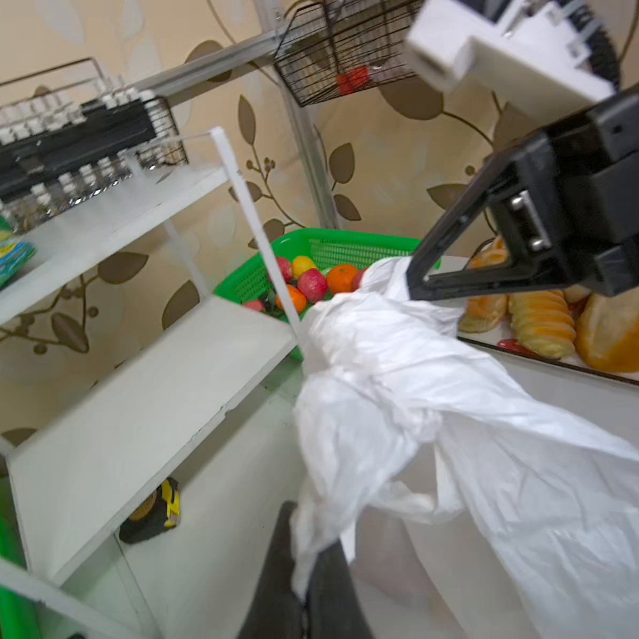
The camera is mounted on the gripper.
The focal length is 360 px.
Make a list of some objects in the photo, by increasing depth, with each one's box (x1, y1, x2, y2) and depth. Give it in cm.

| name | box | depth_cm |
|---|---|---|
| white metal shelf | [9, 296, 296, 584] | 32.7 |
| orange fruit | [326, 264, 358, 294] | 64.9 |
| green plastic basket | [214, 228, 420, 304] | 71.9 |

